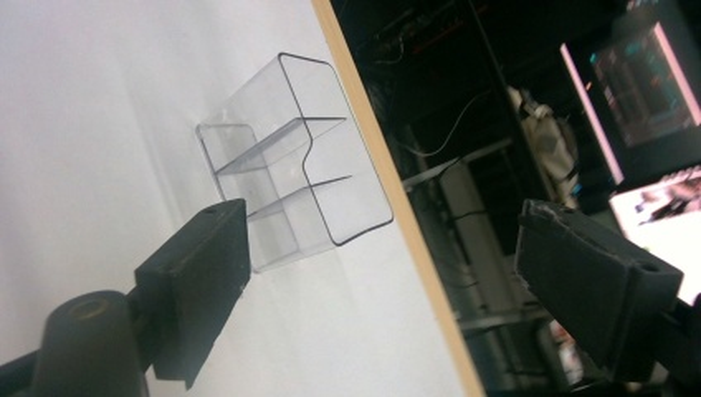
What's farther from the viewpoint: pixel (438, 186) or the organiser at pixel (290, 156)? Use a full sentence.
Of pixel (438, 186) and the organiser at pixel (290, 156), the more distant from the viewpoint is pixel (438, 186).

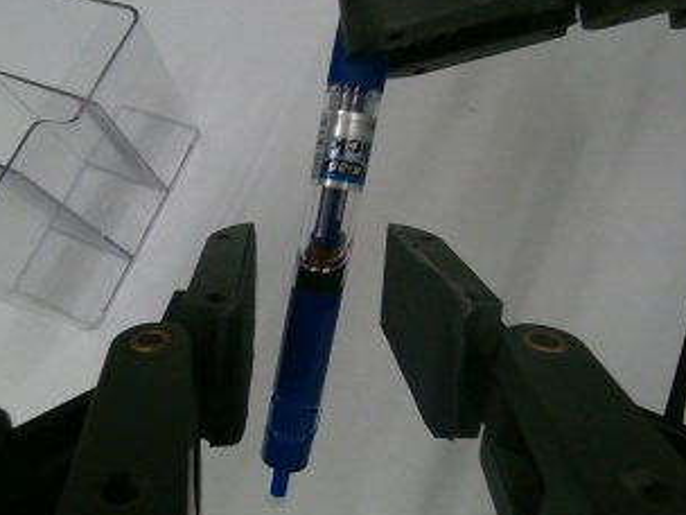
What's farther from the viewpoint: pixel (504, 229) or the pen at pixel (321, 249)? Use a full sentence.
Of pixel (504, 229) and the pen at pixel (321, 249), the more distant from the viewpoint is pixel (504, 229).

